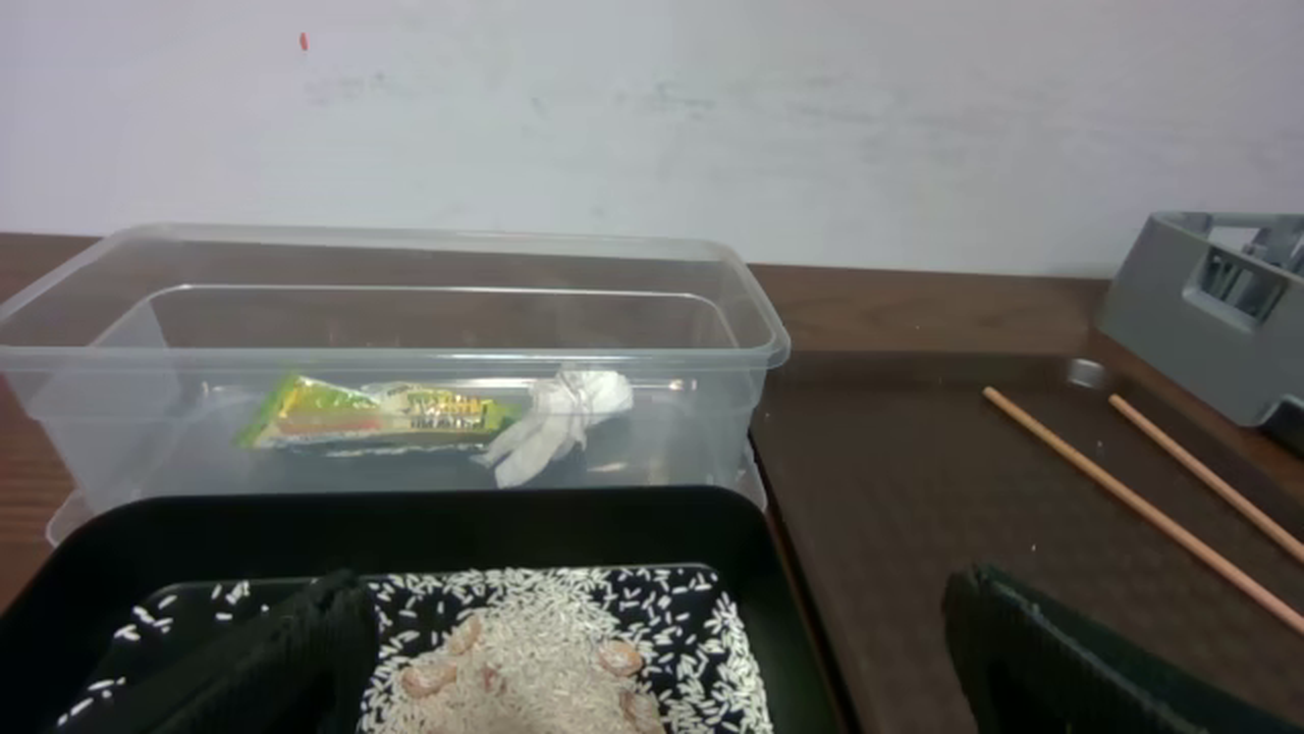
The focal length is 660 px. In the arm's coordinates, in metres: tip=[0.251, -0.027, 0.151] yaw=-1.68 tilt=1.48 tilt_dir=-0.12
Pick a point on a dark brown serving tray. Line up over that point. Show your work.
Dark brown serving tray: at (921, 490)
Where the gripper would land: below the image
Gap right in the image ~ 0.163 m
Gap up in the image ~ 0.211 m
Image right, in the arm's axes = (cos(yaw), sin(yaw)) = (cos(-1.68), sin(-1.68)) = (-0.109, -0.994)
Image up, in the arm's axes = (-sin(yaw), cos(yaw)) = (0.994, -0.109)
Move = gap right * image right + gap up * image up = 0.163 * (-0.109, -0.994) + 0.211 * (0.994, -0.109) = (0.192, -0.185) m
Goal = tip + move = (0.251, -0.027) + (0.192, -0.185) = (0.443, -0.212) m
Length of the move = sqrt(0.192**2 + (-0.185)**2) = 0.267 m
Lined up before the move (within 0.02 m)? 0.267 >= 0.02, so no
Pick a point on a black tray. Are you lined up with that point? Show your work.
Black tray: at (170, 541)
Where the gripper would land: below the image
Gap right in the image ~ -0.179 m
Gap up in the image ~ 0.122 m
Image right, in the arm's axes = (cos(yaw), sin(yaw)) = (cos(-1.68), sin(-1.68)) = (-0.109, -0.994)
Image up, in the arm's axes = (-sin(yaw), cos(yaw)) = (0.994, -0.109)
Move = gap right * image right + gap up * image up = -0.179 * (-0.109, -0.994) + 0.122 * (0.994, -0.109) = (0.141, 0.165) m
Goal = tip + move = (0.251, -0.027) + (0.141, 0.165) = (0.392, 0.138) m
Length of the move = sqrt(0.141**2 + 0.165**2) = 0.217 m
Lined up (within 0.02 m)? 0.217 >= 0.02, so no
